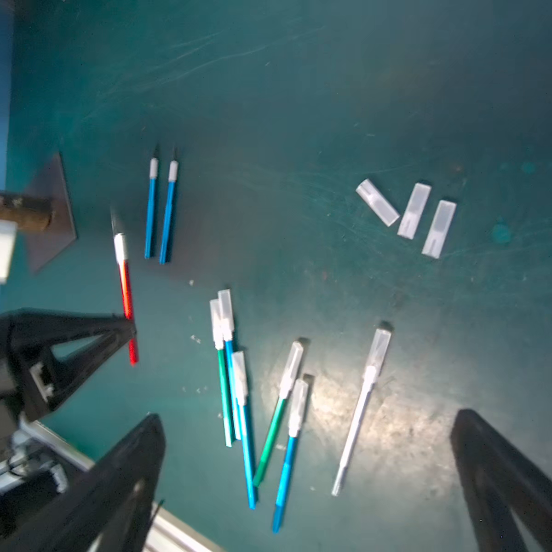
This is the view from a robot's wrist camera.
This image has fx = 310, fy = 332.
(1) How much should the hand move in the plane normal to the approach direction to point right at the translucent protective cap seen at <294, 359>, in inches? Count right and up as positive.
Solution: (-0.4, -4.7)
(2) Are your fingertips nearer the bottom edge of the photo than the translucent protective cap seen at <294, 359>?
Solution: yes
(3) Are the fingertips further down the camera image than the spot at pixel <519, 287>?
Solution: yes
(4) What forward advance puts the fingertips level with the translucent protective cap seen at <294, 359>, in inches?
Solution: 6.3
